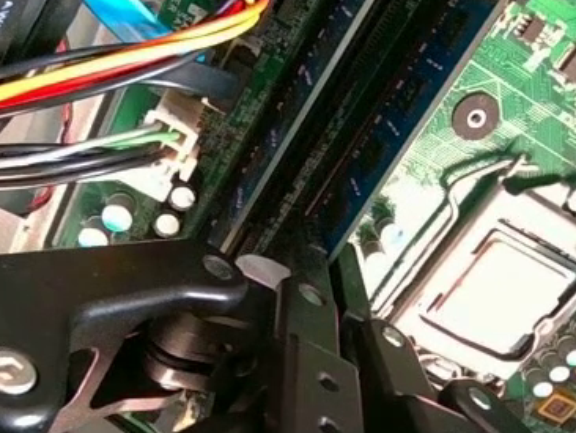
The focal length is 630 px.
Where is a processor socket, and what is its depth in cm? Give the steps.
Location: (521, 263)
Edge pixels: (436, 354), (566, 212)
Size in the image = √((566 - 436)² + (354 - 212)²) = 193 px
True size ≈ 5.5 cm
Depth = focal length × true size / size in the image = 630 × 5.5 / 193 = 18.0 cm
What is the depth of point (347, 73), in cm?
14.6
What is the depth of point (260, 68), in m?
0.15
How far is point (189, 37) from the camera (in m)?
0.11
